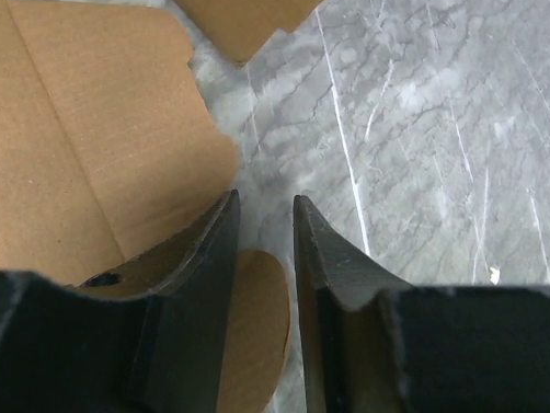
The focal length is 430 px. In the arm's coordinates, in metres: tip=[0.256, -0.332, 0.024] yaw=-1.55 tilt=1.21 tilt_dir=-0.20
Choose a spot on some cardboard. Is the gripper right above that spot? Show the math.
Cardboard: at (79, 149)
Spot straight below the gripper: (251, 207)
Offset right in the image ≈ -0.061 m
Offset up in the image ≈ 0.011 m
Image right, in the arm's axes = (cos(yaw), sin(yaw)) = (cos(-1.55), sin(-1.55)) = (0.021, -1.000)
Image up, in the arm's axes = (-sin(yaw), cos(yaw)) = (1.000, 0.021)
Move = offset right × image right + offset up × image up = -0.061 × (0.021, -1.000) + 0.011 × (1.000, 0.021) = (0.010, 0.061) m
New position = tip + move = (0.256, -0.332) + (0.010, 0.061) = (0.266, -0.271) m
Distance to move = √(0.010² + 0.061²) = 0.062 m
Lined up (within 0.02 m)? 0.062 ≥ 0.02, so no
